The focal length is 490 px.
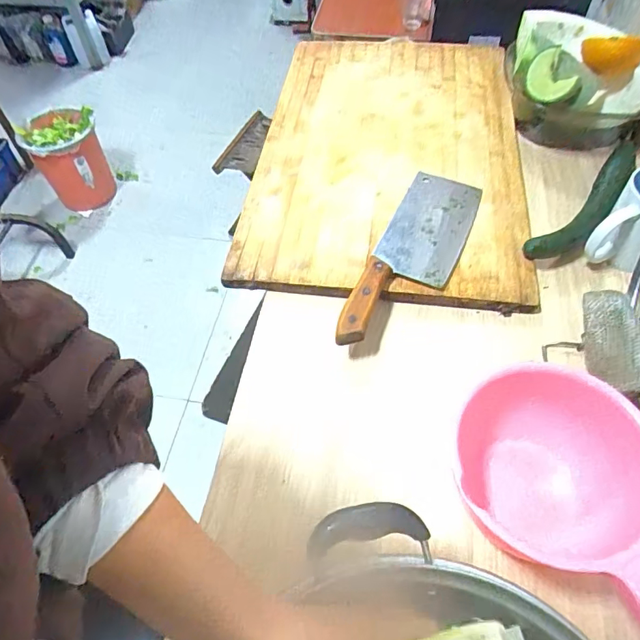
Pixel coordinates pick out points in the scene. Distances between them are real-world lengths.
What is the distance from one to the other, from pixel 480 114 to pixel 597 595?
63.6cm

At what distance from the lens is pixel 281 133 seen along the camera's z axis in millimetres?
742

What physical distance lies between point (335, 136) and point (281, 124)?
8.9cm

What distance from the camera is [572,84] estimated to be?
0.647m

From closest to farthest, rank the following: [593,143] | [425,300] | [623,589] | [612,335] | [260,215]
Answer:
[623,589]
[612,335]
[425,300]
[260,215]
[593,143]

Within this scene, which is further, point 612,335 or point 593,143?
point 593,143

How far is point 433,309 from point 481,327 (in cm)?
5.7

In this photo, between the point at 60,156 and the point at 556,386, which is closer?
the point at 556,386

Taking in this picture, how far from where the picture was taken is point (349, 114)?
757 millimetres

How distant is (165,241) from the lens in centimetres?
168.8

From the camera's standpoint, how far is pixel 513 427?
457 mm

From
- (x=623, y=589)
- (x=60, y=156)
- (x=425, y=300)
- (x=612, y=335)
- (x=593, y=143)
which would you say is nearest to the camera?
(x=623, y=589)

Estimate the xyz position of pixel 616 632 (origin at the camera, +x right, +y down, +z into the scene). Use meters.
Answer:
(0.233, 0.246, 0.386)

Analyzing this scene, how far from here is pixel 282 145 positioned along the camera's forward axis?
72.9 cm

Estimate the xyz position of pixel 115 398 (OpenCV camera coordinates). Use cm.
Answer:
(-10.4, 4.0, 24.8)

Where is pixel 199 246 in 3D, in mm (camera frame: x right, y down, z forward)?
(-400, -243, 1624)

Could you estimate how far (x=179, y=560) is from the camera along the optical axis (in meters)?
0.238

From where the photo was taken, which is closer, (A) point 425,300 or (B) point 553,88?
(A) point 425,300

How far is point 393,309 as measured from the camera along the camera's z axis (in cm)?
57.8

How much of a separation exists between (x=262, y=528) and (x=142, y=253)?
4.609 feet

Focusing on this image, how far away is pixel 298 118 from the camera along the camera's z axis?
0.759 meters

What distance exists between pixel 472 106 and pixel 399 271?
1.213ft

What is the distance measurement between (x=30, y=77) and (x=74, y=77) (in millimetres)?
222
